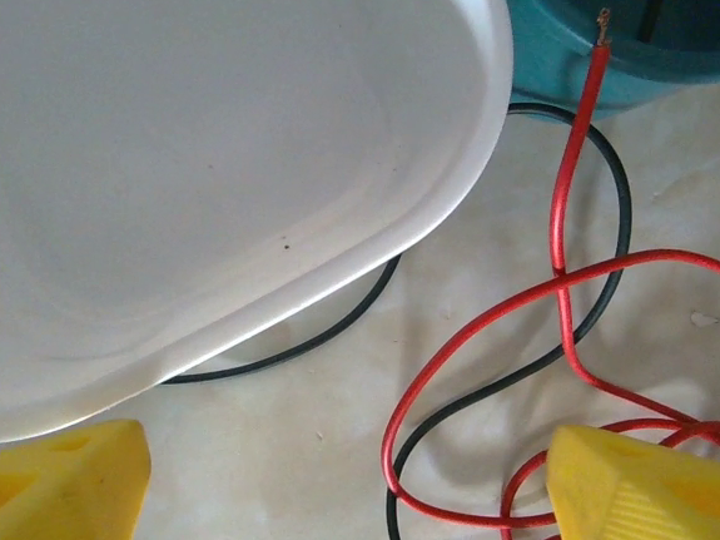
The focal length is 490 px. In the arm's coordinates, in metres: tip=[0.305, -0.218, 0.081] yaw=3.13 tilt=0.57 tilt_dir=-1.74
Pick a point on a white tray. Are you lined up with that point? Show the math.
White tray: pixel (194, 145)
Going straight down, the gripper lands at: (326, 395)
Gap right in the image: about -0.045 m
Gap up in the image: about 0.081 m
Image right, in the arm's axes = (cos(yaw), sin(yaw)) = (cos(3.13), sin(3.13)) = (-1.000, 0.012)
Image up, in the arm's axes = (-sin(yaw), cos(yaw)) = (-0.012, -1.000)
Move = gap right * image right + gap up * image up = -0.045 * (-1.000, 0.012) + 0.081 * (-0.012, -1.000) = (0.044, -0.082) m
Goal = tip + move = (0.305, -0.218) + (0.044, -0.082) = (0.349, -0.300) m
Length of the move = sqrt(0.044^2 + (-0.082)^2) = 0.093 m
Lined up (within 0.02 m)? 0.093 >= 0.02, so no
